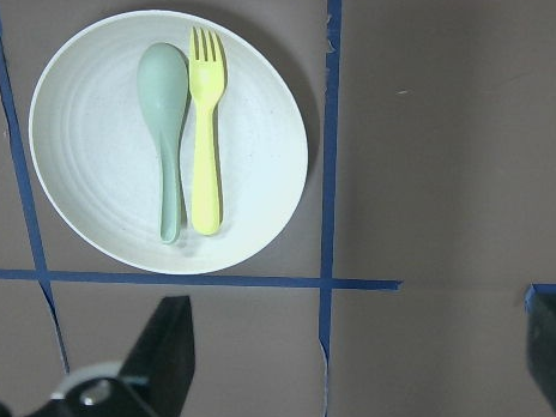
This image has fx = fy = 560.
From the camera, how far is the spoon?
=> 0.394 m
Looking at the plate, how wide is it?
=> 0.198 m
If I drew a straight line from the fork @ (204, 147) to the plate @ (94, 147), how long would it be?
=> 0.085 m
